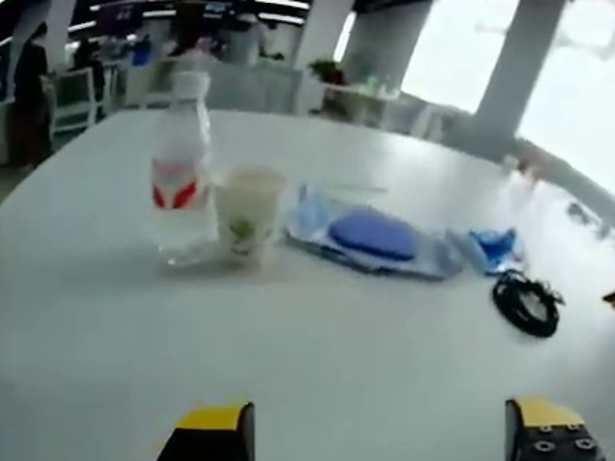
Prompt: Who is nearer to the camera, the spot at pixel (473,170) or the spot at pixel (518,142)? Reply in plain English.
Response: the spot at pixel (473,170)

Prompt: What's the camera's distance to the spot at pixel (537,76)? Reply in plain English.
Response: The depth is 1.930 m.

Prompt: Estimate the distance between the camera and the spot at pixel (483,373). Reply in plain English.
Response: 0.221 m.

Prompt: Which is closest to the camera between the spot at pixel (157,238) and the spot at pixel (472,121)? Reply in plain English.
Response: The spot at pixel (157,238), by the look of it.

Prompt: the depth at the spot at pixel (475,335)? Reply in plain English.
Response: Looks like 0.263 m.

